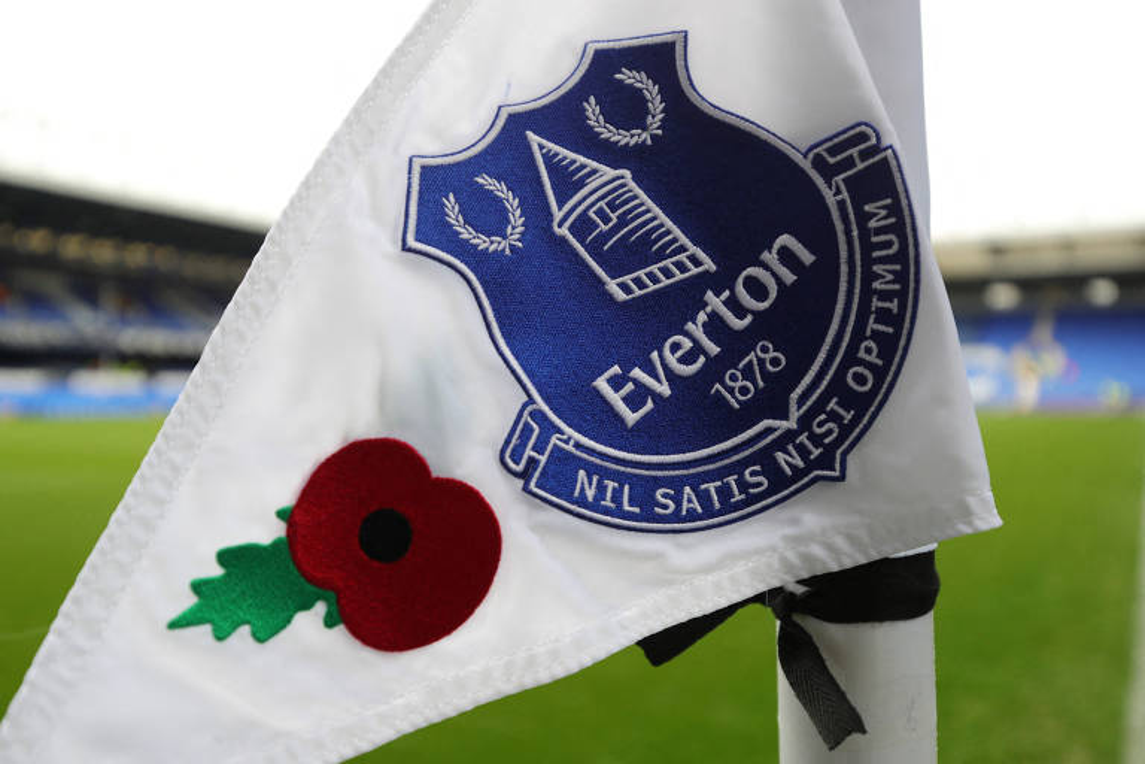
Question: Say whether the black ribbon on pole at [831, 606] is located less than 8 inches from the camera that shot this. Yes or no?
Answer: no

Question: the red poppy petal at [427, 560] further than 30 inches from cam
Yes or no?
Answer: no

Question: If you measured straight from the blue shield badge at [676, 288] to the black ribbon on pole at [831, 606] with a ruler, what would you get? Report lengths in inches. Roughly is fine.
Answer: 5 inches

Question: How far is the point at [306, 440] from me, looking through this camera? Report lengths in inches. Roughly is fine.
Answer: 13 inches

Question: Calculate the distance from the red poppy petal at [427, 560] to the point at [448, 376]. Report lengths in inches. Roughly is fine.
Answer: 2 inches

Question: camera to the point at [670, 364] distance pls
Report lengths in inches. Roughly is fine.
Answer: 15 inches

